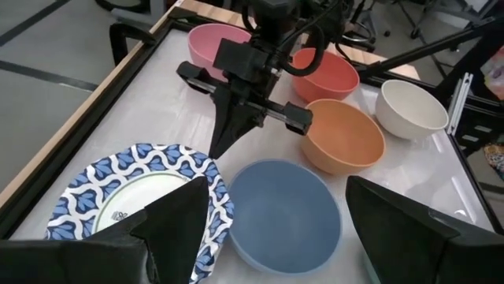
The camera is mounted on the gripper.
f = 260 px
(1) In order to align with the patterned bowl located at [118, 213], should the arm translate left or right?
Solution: Left, judging by the image.
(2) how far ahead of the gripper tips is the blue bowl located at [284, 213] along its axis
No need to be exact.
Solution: Looks like 0.23 metres.
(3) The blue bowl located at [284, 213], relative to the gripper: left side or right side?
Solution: I'm going with right.
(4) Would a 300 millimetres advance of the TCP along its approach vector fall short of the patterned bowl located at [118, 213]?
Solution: nope
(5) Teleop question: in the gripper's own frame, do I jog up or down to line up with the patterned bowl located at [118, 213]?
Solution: The gripper should go down.
